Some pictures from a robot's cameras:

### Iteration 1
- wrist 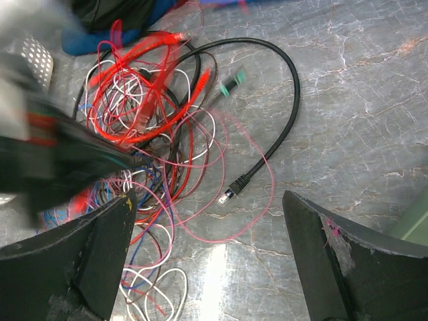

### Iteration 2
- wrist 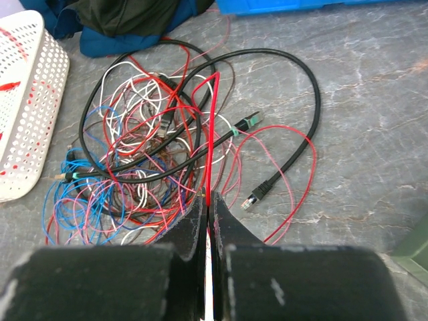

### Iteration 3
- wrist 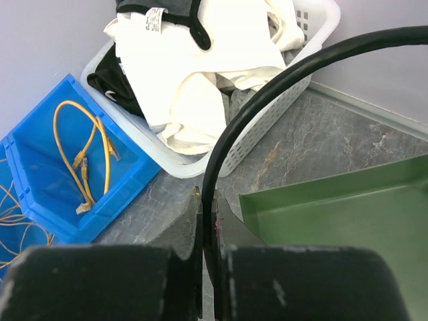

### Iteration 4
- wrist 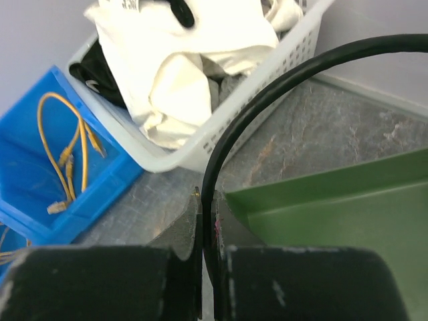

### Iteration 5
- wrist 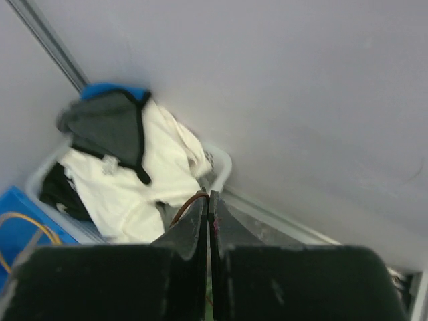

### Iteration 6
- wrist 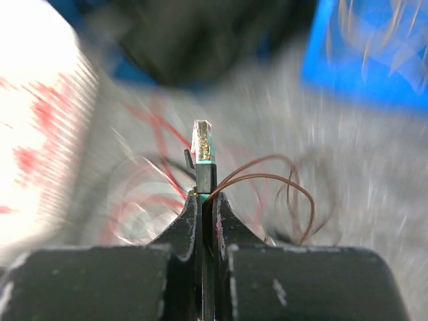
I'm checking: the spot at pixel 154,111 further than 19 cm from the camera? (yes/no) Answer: yes
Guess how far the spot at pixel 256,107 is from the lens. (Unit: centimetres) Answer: 37.3 cm
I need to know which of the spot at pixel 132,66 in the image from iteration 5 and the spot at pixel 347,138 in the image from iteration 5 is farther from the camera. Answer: the spot at pixel 132,66 in the image from iteration 5
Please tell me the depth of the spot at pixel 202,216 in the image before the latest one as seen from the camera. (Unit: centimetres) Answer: 10.3 cm
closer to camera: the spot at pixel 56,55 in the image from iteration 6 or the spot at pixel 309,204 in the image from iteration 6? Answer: the spot at pixel 309,204 in the image from iteration 6
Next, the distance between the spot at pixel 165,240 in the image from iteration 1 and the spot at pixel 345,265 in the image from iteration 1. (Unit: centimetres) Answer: 25.7 cm
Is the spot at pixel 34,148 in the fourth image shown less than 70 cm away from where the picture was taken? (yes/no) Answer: yes
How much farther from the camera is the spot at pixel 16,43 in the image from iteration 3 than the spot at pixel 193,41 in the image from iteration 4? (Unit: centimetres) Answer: 15.6 cm
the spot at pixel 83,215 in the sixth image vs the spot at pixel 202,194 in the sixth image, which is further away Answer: the spot at pixel 83,215 in the sixth image
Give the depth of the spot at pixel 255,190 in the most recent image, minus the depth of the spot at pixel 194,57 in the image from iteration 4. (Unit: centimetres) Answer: 7.6 cm
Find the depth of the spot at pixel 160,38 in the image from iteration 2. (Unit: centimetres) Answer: 43.8 cm
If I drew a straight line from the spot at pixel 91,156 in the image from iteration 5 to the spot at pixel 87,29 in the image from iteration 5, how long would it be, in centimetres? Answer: 20.5 cm
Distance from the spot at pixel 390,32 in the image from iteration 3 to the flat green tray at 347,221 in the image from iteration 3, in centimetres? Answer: 22.8 cm
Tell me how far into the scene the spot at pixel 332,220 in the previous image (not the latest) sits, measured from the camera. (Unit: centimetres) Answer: 44.5 cm
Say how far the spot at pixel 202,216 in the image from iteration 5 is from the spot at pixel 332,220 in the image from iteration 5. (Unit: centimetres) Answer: 40.9 cm
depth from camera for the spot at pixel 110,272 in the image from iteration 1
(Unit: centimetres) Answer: 11.2 cm
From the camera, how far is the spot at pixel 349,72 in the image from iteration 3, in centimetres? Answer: 34.4 cm
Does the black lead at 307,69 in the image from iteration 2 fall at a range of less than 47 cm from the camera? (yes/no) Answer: yes
